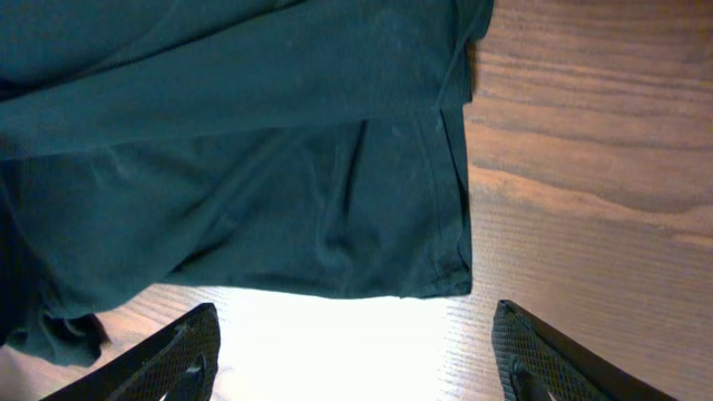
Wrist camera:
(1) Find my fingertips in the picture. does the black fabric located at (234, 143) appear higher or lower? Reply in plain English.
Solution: The black fabric located at (234, 143) is higher in the picture.
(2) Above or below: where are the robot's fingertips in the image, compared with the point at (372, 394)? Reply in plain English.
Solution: The robot's fingertips appear above the point at (372, 394) in the image.
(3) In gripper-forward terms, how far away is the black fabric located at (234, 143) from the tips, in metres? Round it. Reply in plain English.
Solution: Along where the gripper points, the separation between its tips and the black fabric located at (234, 143) is 0.18 metres.
